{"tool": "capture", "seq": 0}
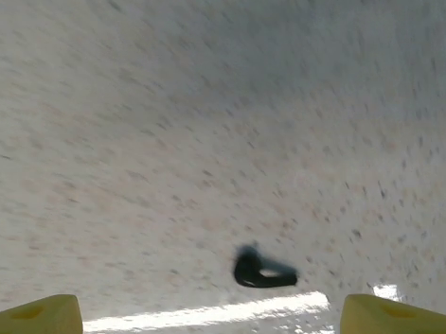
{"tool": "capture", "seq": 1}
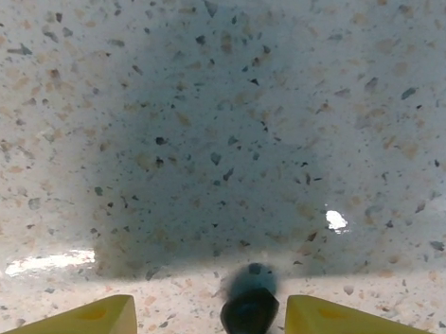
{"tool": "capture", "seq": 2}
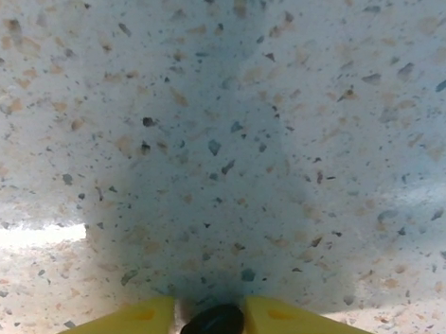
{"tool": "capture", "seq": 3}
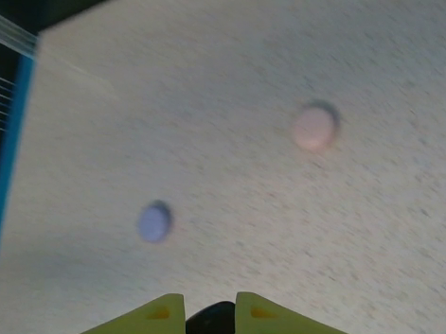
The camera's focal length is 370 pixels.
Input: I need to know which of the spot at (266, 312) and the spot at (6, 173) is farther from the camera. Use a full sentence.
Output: Seen from the camera, of the spot at (266, 312) and the spot at (6, 173) the further one is the spot at (6, 173).
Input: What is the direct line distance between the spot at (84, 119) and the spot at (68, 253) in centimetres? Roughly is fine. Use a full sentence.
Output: The distance from the spot at (84, 119) to the spot at (68, 253) is 23 cm.
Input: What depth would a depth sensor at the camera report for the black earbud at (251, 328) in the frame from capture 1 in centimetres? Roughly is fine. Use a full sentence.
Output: The black earbud at (251, 328) in the frame from capture 1 lies at roughly 10 cm from the camera.
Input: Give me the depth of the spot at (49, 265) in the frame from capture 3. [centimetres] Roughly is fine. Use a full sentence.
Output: The spot at (49, 265) in the frame from capture 3 sits 59 cm from the camera.
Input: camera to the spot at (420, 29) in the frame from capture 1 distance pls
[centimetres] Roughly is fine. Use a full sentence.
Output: The range from the camera to the spot at (420, 29) in the frame from capture 1 is 9 cm.
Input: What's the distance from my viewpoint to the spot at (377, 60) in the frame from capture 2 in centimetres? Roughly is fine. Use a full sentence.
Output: The spot at (377, 60) in the frame from capture 2 appears at a camera distance of 7 cm.
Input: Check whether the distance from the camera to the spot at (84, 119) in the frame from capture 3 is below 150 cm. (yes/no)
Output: yes
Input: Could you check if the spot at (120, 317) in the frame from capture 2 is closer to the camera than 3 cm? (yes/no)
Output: no
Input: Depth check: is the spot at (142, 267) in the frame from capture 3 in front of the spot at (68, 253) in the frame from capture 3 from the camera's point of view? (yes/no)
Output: yes
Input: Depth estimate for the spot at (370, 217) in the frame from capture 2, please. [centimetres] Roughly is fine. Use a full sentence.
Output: The spot at (370, 217) in the frame from capture 2 has a depth from the camera of 9 cm.
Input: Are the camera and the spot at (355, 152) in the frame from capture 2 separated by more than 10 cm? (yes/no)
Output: no
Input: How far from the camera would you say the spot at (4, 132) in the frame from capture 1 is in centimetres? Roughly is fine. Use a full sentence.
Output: The range from the camera to the spot at (4, 132) in the frame from capture 1 is 9 cm.
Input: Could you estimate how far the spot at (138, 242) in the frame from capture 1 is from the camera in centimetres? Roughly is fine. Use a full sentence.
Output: The spot at (138, 242) in the frame from capture 1 appears at a camera distance of 10 cm.
